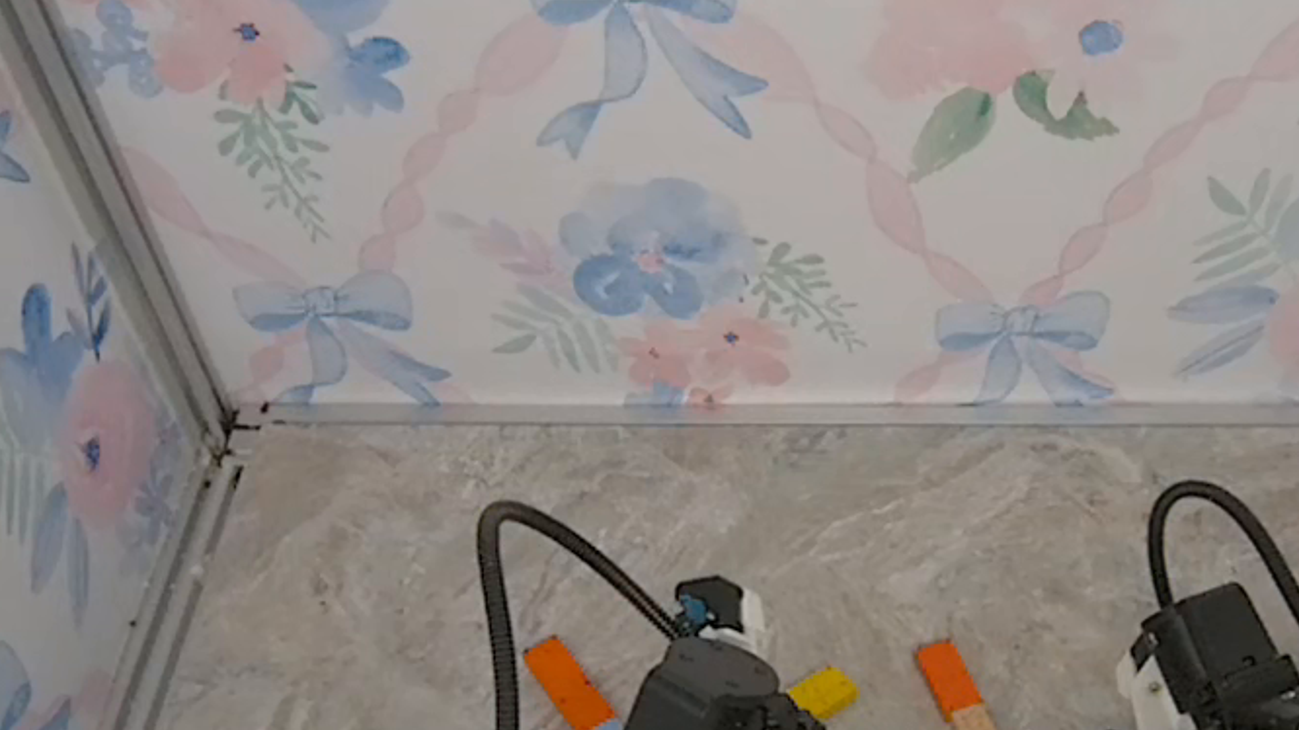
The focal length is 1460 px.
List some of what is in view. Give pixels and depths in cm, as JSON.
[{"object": "orange rectangular block", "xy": [954, 686], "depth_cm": 105.9}]
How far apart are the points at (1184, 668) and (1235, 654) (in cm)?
3.1
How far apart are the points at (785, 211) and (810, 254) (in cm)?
4.3
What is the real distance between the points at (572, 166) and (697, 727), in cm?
58.6
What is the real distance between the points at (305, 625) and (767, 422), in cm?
40.5
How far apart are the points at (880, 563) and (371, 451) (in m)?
0.437
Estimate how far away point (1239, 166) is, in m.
1.091
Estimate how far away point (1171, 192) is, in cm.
110.6
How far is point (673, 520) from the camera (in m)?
1.166
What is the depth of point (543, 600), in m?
1.112
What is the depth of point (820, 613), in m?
1.109
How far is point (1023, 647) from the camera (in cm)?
109.0
